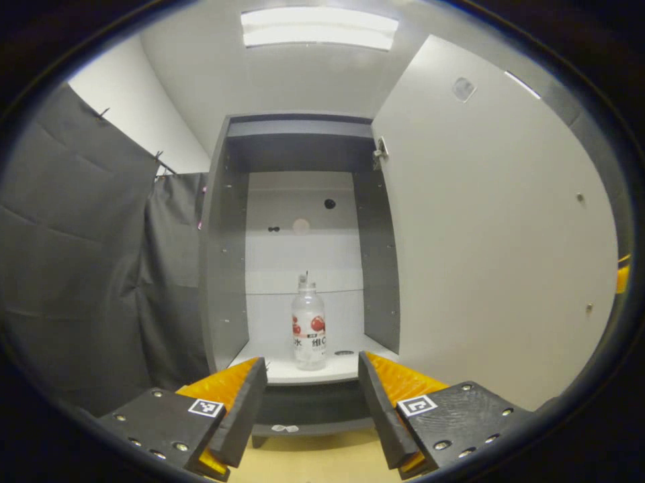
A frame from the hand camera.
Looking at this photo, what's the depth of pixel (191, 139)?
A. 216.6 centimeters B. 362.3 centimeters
A. 216.6 centimeters
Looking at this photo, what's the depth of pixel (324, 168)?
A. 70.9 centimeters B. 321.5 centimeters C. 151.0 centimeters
A. 70.9 centimeters
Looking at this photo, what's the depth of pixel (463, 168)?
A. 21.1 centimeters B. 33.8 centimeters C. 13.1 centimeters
A. 21.1 centimeters
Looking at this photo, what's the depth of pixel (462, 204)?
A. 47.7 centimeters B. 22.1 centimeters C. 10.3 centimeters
B. 22.1 centimeters
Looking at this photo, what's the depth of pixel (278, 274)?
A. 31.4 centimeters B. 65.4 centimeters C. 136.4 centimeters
B. 65.4 centimeters
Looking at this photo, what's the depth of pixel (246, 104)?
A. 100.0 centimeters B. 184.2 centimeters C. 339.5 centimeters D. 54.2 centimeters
B. 184.2 centimeters
